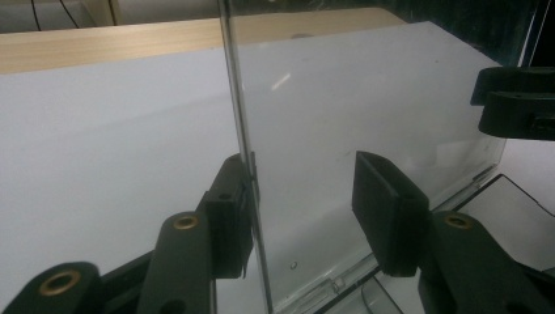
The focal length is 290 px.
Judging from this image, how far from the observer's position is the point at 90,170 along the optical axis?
180 mm

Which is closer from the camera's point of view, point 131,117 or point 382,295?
point 382,295

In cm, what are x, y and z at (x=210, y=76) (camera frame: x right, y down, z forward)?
(-6.3, -7.5, 26.5)

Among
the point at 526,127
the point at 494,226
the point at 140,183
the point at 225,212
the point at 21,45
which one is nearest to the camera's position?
the point at 225,212

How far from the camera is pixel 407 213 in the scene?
7.0 centimetres

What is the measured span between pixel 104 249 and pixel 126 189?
0.128ft

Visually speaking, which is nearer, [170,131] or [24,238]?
[24,238]

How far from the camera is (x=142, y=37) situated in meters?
0.319

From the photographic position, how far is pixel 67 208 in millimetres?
162

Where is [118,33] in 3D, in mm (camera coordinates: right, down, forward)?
(-178, -139, 315)

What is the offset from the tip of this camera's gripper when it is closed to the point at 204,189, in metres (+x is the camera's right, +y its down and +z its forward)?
(-0.058, 0.014, 0.075)

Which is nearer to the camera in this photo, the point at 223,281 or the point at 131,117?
the point at 223,281

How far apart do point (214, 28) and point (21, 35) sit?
0.646ft

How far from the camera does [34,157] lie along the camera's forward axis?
17.8cm

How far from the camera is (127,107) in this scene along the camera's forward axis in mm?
219

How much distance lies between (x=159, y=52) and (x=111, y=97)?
0.351 ft

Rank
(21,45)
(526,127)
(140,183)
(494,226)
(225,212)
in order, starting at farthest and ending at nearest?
1. (21,45)
2. (494,226)
3. (140,183)
4. (526,127)
5. (225,212)

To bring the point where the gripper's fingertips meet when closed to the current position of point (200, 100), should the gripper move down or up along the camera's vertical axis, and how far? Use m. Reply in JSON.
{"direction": "up", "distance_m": 0.056}

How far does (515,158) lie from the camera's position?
0.280 metres

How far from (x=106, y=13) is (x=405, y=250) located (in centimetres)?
145.1

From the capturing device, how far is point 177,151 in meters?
0.204

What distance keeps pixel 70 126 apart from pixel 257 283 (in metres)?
0.168

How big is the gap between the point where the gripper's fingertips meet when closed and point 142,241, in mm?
105

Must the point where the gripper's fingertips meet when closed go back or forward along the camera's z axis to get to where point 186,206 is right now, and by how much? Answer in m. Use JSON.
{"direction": "forward", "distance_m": 0.064}

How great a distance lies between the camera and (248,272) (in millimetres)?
159

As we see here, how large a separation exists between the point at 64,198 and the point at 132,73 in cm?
12.5

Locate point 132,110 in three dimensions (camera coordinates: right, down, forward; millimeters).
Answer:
(-112, -36, 219)
